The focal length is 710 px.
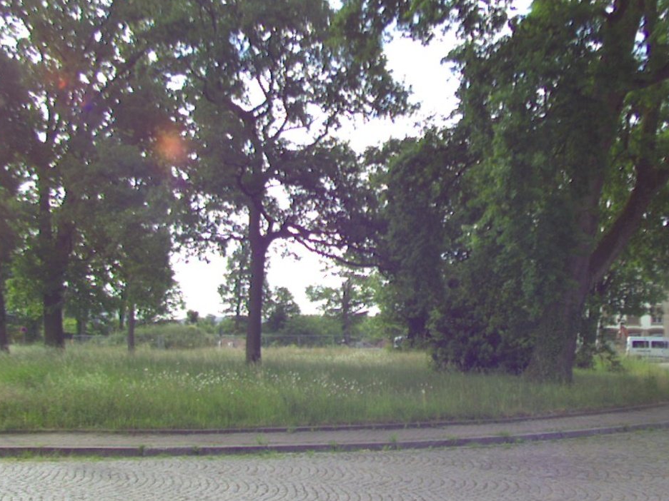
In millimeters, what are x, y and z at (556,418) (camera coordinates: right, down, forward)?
(4290, 3153, 13489)

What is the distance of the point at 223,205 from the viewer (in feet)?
69.9

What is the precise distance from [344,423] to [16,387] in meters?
5.76

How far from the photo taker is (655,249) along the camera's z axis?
24385mm

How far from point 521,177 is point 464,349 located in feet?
49.0

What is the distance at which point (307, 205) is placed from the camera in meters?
27.2

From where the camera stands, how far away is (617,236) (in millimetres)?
20377

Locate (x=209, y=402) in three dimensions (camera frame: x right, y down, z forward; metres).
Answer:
(-2.12, 2.53, 12.00)

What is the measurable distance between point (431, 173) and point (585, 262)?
4.80 m

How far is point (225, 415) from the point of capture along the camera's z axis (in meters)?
11.8

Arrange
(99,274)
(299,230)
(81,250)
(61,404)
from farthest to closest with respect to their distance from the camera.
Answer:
1. (81,250)
2. (99,274)
3. (299,230)
4. (61,404)

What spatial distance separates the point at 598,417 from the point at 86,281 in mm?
35507

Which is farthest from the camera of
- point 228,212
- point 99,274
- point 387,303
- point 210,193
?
point 387,303

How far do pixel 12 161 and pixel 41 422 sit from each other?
2620cm

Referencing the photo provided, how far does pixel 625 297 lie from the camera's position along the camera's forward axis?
42.8 meters

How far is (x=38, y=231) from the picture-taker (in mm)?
42334

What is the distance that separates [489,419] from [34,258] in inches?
1256

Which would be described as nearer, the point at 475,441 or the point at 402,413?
the point at 475,441

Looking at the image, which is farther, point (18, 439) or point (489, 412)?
point (489, 412)

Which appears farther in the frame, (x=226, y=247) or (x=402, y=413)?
(x=226, y=247)

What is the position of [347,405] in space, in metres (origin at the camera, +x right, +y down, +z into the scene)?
(0.24, 2.70, 12.54)

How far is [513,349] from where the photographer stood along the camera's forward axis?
25961mm

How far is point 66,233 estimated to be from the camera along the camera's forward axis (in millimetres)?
41376
